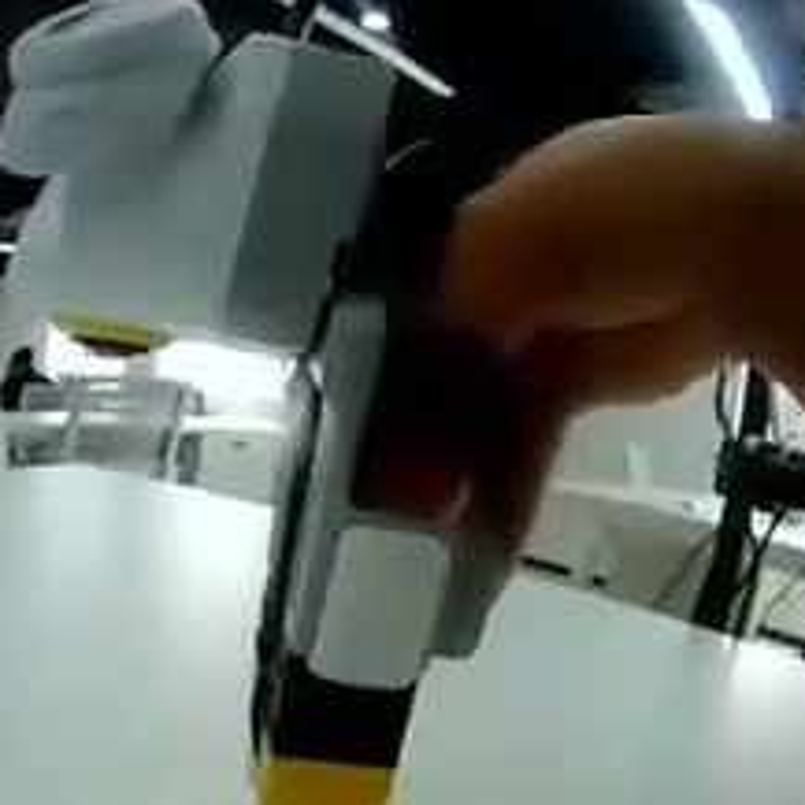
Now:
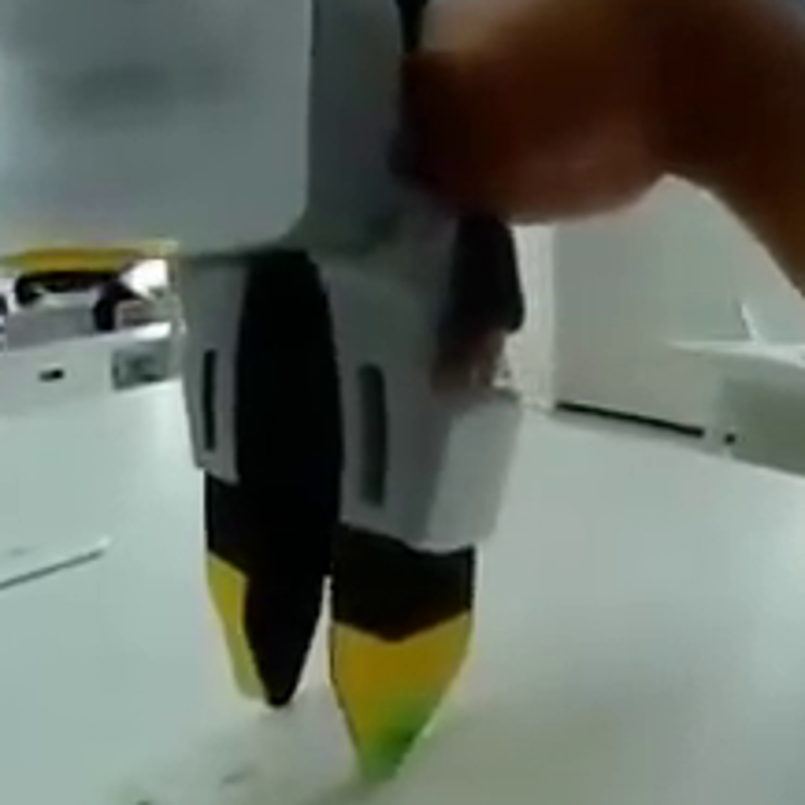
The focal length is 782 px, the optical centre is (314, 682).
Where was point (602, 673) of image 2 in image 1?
hidden
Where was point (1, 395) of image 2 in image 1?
out of view
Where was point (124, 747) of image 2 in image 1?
out of view
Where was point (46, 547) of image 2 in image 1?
out of view
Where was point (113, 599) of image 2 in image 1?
out of view
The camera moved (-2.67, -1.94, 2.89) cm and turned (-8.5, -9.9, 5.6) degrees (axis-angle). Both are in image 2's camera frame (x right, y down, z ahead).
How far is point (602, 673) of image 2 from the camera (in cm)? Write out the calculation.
In image 1: hidden, so can't triangulate
Depth by eye: about 25.1 cm
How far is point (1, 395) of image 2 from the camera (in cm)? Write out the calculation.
In image 1: out of view, so can't triangulate
Depth by eye: about 199.9 cm
